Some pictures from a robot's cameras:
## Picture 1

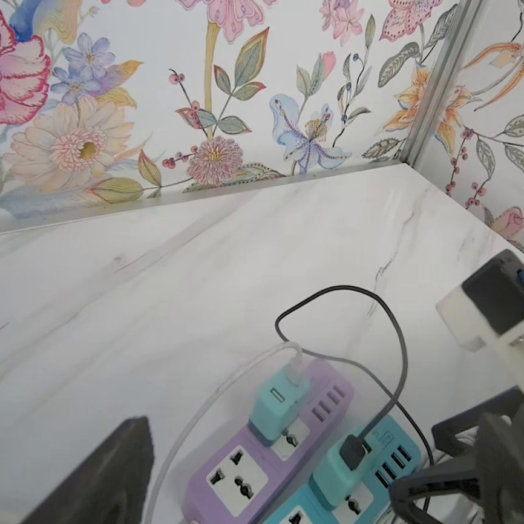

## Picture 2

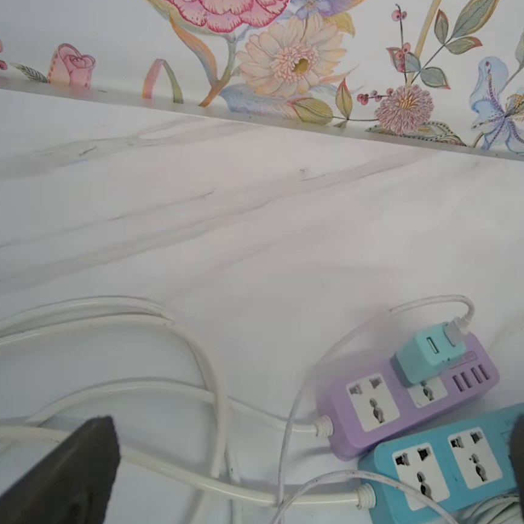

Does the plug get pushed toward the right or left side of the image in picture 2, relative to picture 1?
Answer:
Right
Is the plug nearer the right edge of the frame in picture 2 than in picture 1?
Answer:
Yes
